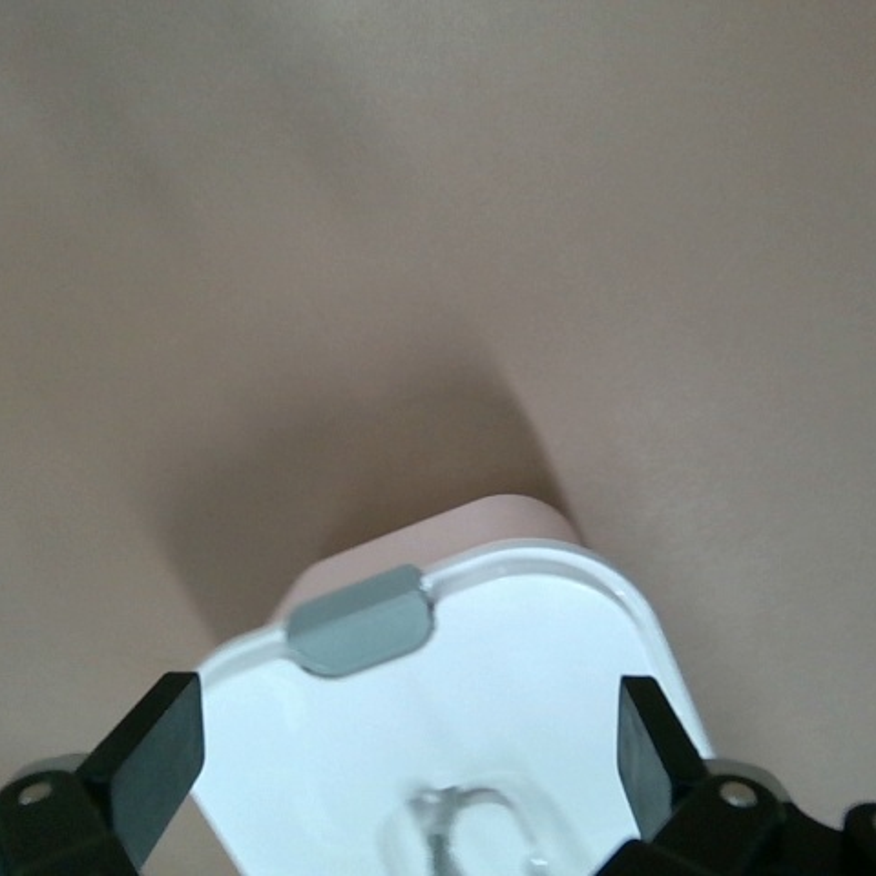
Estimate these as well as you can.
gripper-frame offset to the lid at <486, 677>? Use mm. right: 24 mm; down: 53 mm; forward: 144 mm
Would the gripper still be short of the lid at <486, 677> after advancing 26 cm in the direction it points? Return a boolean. false
